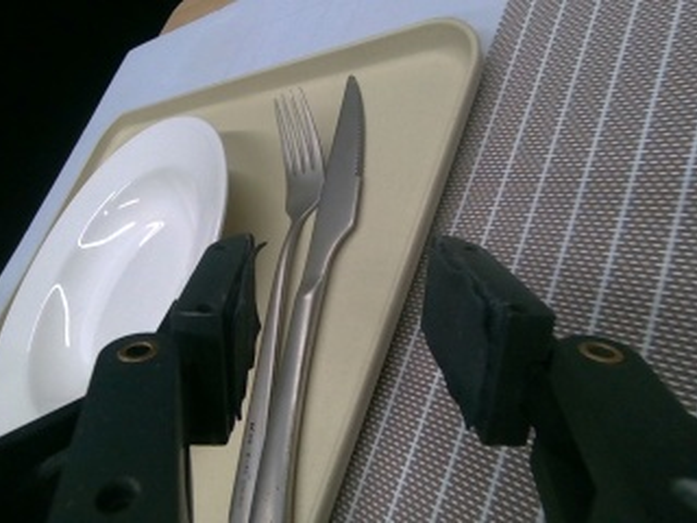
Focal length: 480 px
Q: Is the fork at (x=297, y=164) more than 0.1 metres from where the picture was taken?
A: Yes.
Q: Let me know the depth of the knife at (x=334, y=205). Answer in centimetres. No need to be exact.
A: ~21 centimetres.
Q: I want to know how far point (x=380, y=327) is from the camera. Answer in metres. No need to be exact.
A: ~0.16 metres.
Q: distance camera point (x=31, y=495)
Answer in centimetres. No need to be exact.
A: ~6 centimetres.
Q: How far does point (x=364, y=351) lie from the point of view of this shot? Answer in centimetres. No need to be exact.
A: ~16 centimetres.
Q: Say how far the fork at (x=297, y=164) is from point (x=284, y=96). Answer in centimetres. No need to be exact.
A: ~6 centimetres.
